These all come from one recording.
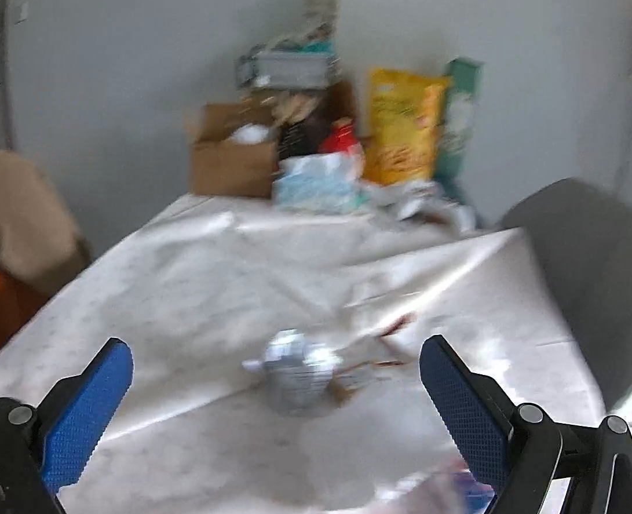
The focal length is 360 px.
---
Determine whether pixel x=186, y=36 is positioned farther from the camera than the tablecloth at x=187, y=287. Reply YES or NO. YES.
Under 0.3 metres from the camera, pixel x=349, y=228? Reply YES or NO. NO.
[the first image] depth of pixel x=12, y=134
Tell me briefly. Pixel x=12, y=134 is at a depth of 1.173 metres.
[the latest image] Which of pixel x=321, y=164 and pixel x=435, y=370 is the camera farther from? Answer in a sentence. In terms of distance to the camera, between pixel x=321, y=164 and pixel x=435, y=370 the larger belongs to pixel x=321, y=164.
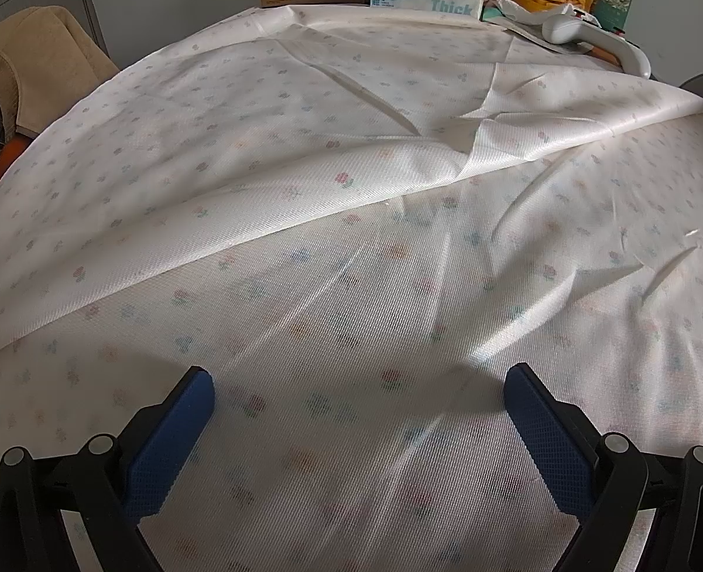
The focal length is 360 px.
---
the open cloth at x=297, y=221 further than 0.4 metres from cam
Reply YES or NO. NO.
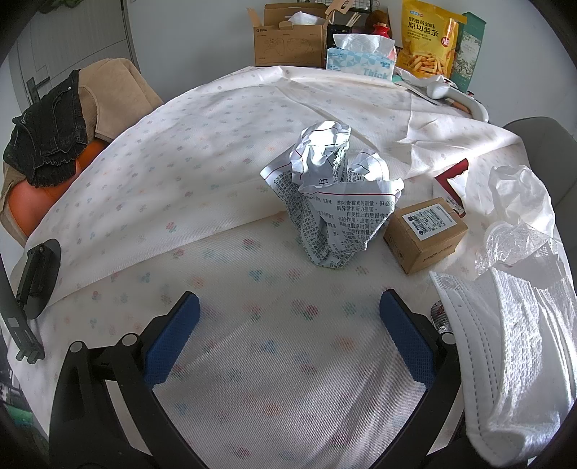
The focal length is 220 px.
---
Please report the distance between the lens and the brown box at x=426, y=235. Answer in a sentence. In camera coordinates, the brown box at x=426, y=235 has a depth of 0.105 metres.
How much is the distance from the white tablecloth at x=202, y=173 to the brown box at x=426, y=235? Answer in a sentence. Measured point to point, the white tablecloth at x=202, y=173 and the brown box at x=426, y=235 are 0.173 metres apart.
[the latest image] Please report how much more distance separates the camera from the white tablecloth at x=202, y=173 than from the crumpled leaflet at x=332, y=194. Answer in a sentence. Subtracting the depth of the crumpled leaflet at x=332, y=194 from that of the white tablecloth at x=202, y=173 gives 0.080 metres.
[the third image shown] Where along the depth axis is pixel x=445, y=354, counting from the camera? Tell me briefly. In camera coordinates, pixel x=445, y=354 has a depth of 0.056 metres.
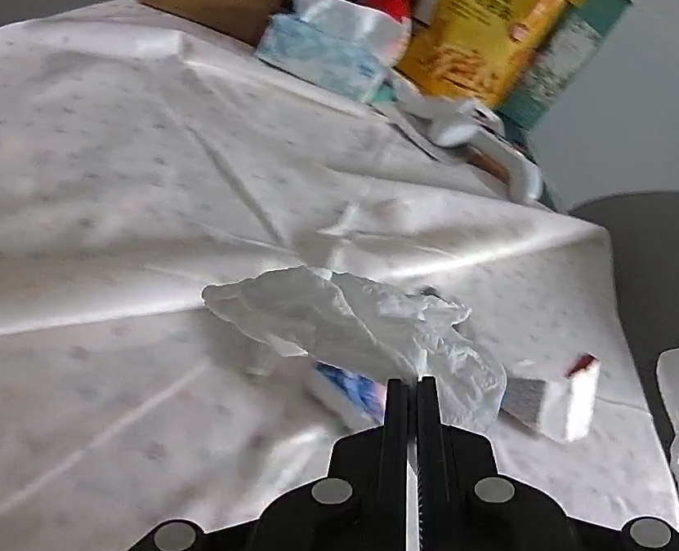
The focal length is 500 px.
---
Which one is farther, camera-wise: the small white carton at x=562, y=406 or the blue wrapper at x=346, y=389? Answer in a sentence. Comparing the small white carton at x=562, y=406 with the blue wrapper at x=346, y=389, the object at greater depth is the small white carton.
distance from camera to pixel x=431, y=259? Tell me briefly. Pixel x=431, y=259 has a depth from the camera of 0.369 metres.
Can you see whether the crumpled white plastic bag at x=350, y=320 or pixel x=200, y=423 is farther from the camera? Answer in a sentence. Of the crumpled white plastic bag at x=350, y=320 and pixel x=200, y=423, the one farther from the camera is pixel x=200, y=423.
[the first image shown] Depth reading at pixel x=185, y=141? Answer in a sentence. From the look of it, pixel x=185, y=141 is 1.132 metres from the camera.
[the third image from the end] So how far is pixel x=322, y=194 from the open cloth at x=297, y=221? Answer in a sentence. Taking depth into account, pixel x=322, y=194 and the open cloth at x=297, y=221 are 0.015 metres apart.
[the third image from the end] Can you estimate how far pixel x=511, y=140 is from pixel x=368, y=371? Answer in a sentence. In the real scene, pixel x=368, y=371 and pixel x=511, y=140 are separated by 0.146 metres, point to point.
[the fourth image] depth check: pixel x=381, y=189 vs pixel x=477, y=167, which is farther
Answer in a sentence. Given pixel x=381, y=189 and pixel x=477, y=167, the farther one from the lens is pixel x=477, y=167.
